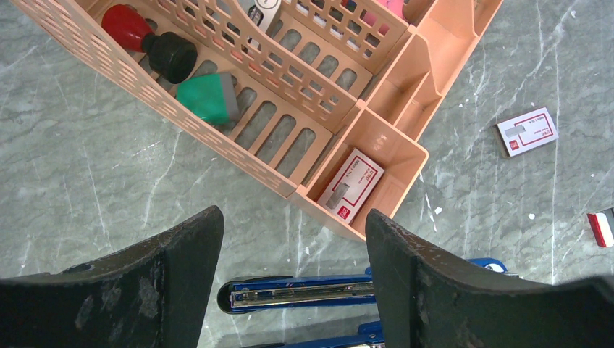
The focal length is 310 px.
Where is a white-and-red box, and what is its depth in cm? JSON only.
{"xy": [357, 177], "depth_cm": 30.2}
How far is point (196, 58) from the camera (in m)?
0.294
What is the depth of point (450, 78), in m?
0.304
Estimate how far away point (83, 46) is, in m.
0.220
